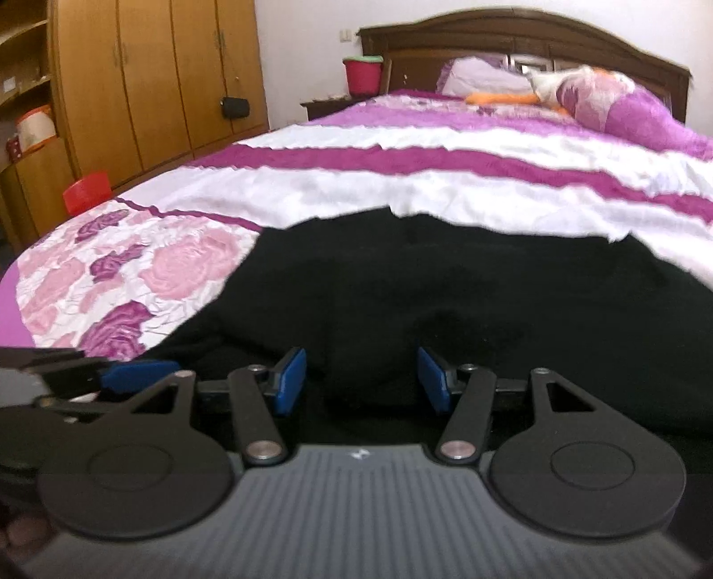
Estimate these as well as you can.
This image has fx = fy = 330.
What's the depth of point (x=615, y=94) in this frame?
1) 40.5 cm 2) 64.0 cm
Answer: 2
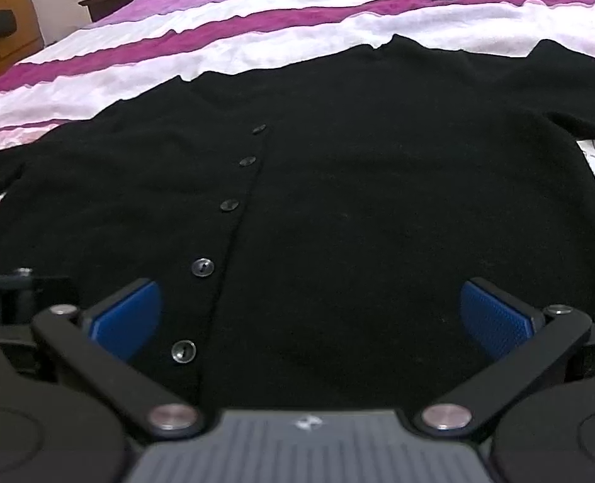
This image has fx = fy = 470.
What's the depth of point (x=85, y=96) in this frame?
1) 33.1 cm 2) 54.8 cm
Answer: 2
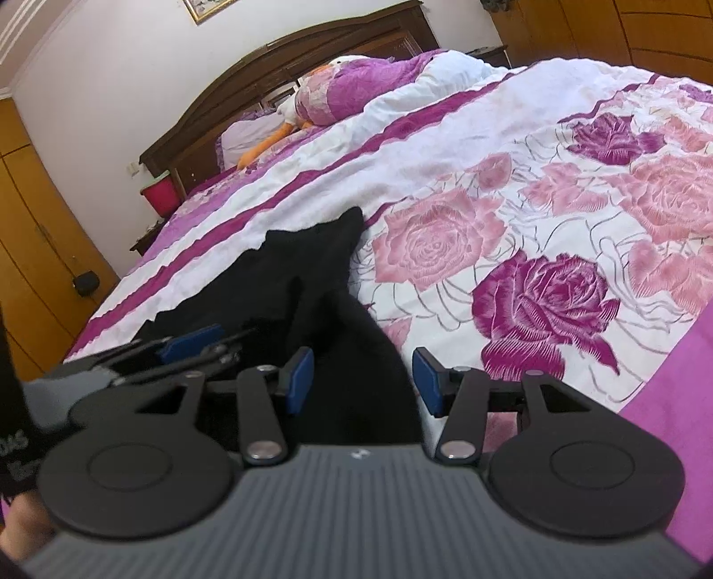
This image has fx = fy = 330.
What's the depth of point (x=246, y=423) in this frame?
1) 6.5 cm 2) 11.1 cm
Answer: 1
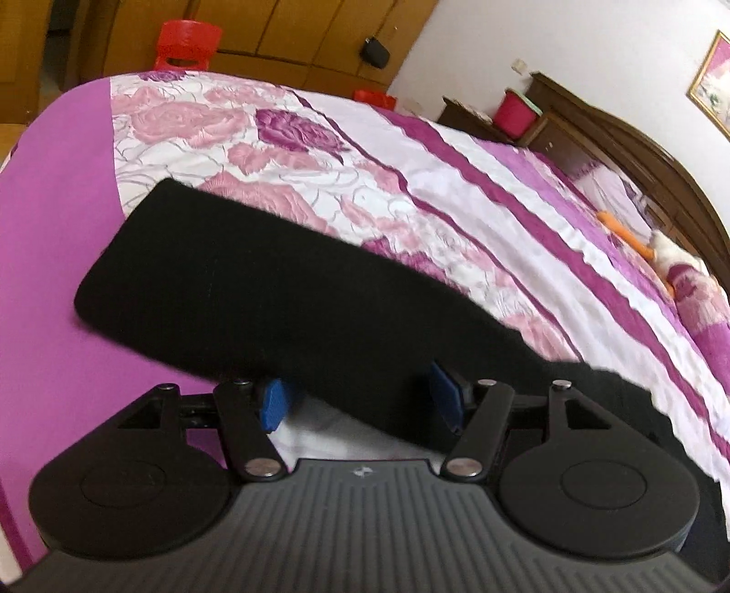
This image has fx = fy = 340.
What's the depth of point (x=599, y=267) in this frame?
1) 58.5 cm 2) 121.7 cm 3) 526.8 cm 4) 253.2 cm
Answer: 1
